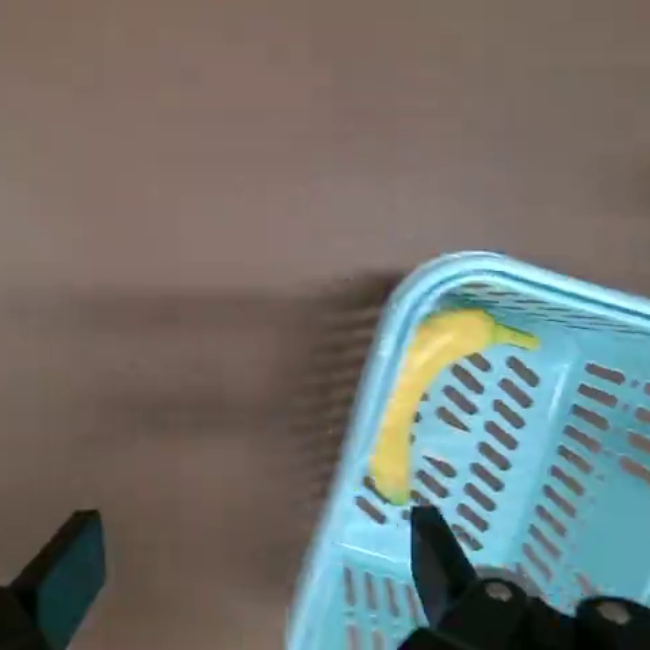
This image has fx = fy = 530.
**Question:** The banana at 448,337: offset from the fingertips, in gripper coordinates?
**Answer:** 116 mm to the right, 24 mm up and 208 mm forward

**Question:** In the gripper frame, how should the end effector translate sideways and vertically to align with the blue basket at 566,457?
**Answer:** 222 mm to the right and 75 mm down

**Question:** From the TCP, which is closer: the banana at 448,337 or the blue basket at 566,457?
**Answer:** the banana

